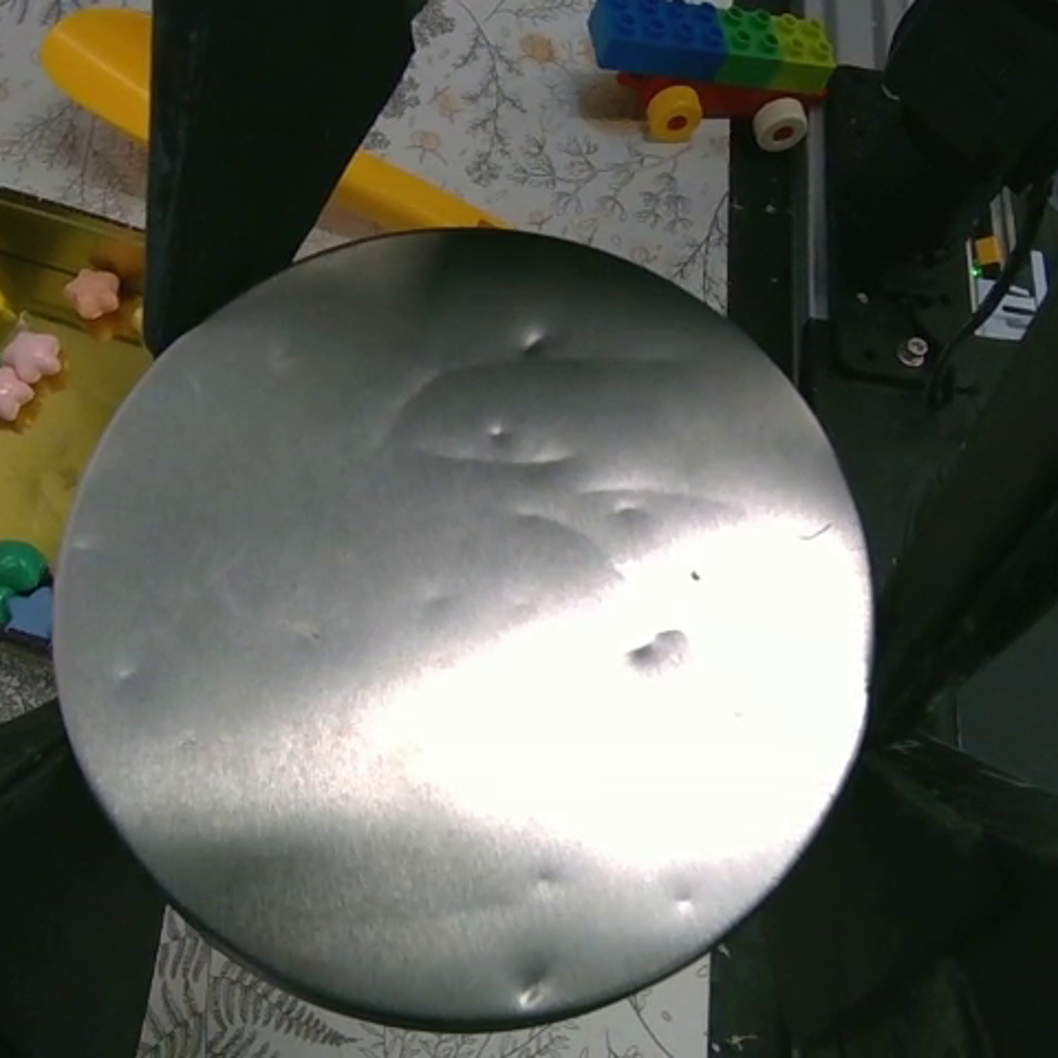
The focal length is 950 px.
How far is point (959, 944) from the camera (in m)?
0.074
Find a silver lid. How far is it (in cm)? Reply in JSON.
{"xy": [461, 600], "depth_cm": 9.1}
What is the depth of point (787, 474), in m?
0.097
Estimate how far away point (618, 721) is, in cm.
8.8
